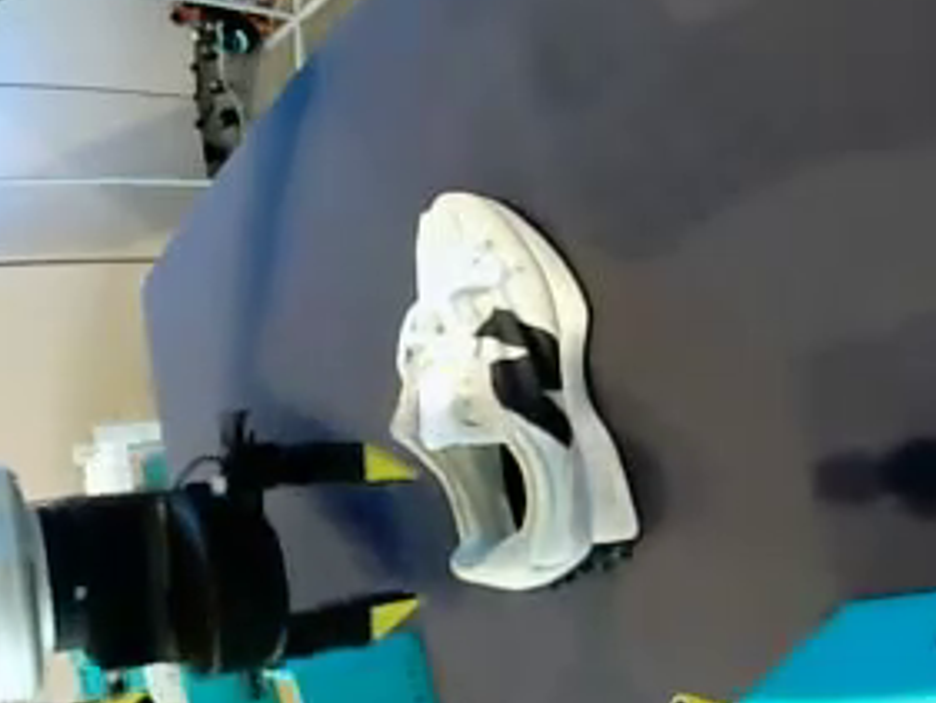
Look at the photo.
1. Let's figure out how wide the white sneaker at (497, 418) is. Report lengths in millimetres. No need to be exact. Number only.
131
